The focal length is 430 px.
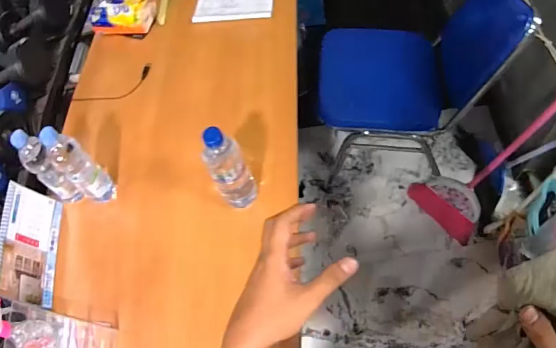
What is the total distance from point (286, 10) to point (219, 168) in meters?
0.60

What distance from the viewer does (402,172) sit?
5.738 feet

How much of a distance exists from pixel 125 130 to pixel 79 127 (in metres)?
0.15

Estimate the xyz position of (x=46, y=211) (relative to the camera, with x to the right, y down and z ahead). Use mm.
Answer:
(-525, 89, 874)

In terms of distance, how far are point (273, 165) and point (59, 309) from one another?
0.57 metres

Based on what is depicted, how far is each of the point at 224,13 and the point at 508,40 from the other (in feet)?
2.60

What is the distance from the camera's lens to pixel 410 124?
49.80 inches

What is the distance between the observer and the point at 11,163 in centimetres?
92.9

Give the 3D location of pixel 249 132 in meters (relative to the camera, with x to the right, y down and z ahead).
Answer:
(-0.062, -0.092, 0.947)

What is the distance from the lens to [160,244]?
2.761 feet

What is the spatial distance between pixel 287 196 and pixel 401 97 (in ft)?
2.09

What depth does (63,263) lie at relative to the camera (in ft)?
2.87

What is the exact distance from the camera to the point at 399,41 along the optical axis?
1.37m

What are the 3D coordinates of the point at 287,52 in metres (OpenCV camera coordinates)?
(0.021, -0.308, 1.066)

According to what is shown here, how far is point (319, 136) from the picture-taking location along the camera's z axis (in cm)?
209.8

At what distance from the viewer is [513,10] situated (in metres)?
1.00

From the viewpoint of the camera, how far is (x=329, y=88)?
140.1cm
